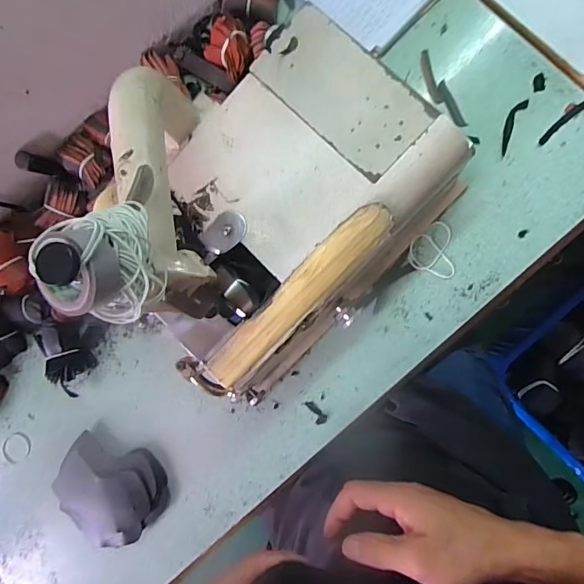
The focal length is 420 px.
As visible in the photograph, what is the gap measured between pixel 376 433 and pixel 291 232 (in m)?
0.286

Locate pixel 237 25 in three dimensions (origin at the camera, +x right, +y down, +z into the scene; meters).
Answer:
(-0.069, -0.338, 0.534)

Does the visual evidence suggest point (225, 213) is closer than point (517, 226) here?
Yes

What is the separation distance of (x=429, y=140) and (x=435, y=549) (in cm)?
33.7

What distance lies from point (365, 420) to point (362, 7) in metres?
0.530

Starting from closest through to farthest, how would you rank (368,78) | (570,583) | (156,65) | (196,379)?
(570,583) → (368,78) → (196,379) → (156,65)

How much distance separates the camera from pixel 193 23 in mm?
587

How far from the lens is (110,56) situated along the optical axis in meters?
0.541

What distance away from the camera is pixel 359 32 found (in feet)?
1.760

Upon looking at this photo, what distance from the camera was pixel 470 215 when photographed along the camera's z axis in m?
0.522

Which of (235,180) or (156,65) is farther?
(156,65)

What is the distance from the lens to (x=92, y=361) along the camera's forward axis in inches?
23.75

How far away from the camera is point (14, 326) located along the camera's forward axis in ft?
1.911

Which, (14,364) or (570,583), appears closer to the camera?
(570,583)

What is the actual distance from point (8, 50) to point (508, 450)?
0.715m

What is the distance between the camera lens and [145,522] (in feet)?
1.862

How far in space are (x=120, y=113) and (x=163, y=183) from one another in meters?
0.065

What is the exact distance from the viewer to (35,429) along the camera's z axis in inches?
24.32

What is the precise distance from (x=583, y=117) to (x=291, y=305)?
1.365 ft

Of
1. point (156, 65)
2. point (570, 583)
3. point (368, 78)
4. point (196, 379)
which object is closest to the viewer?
point (570, 583)

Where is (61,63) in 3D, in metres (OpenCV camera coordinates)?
(-0.277, -0.274, 0.506)

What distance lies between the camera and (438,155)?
398 mm

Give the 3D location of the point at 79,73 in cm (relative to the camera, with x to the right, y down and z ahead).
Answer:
(-26.8, -27.5, 53.1)
